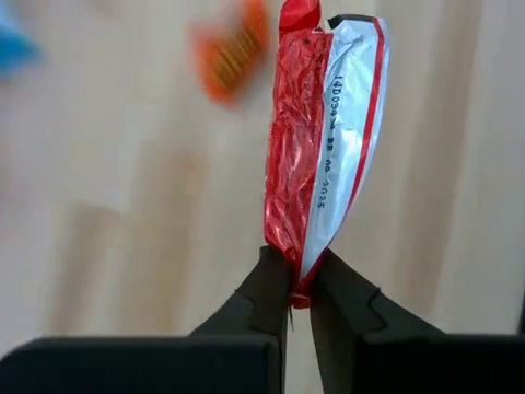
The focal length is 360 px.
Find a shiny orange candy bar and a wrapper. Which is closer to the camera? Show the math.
Shiny orange candy bar: pixel (230, 49), depth ≈ 20.6 cm
Wrapper: pixel (329, 92), depth ≈ 8.8 cm
Depths: 8.8 < 20.6
Closer to the camera: wrapper
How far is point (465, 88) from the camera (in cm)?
23.7
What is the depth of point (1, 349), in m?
0.230
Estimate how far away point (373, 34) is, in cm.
8.7
